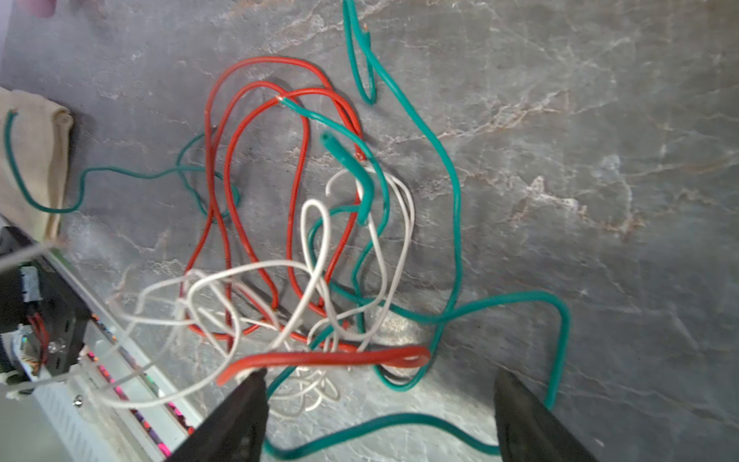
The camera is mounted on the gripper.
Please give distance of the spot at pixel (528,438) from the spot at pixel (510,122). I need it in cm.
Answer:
10.4
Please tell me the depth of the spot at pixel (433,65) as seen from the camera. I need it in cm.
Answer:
13.7
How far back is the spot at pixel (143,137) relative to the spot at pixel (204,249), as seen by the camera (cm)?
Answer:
3.6
